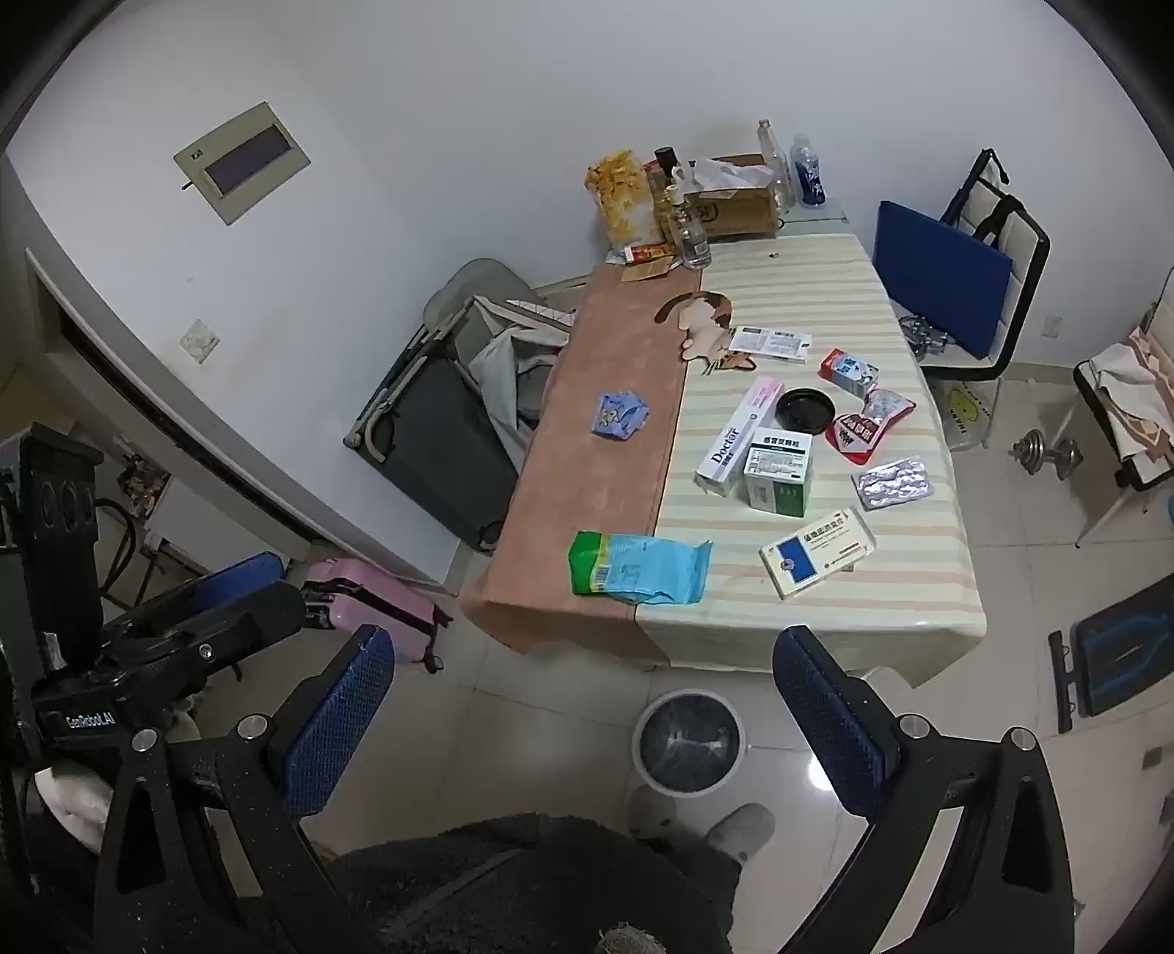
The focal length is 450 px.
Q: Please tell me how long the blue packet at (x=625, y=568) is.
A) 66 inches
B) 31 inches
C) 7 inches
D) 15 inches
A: C
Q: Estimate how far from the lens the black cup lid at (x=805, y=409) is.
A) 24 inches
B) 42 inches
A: A
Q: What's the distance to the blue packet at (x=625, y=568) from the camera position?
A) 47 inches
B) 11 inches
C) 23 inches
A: C
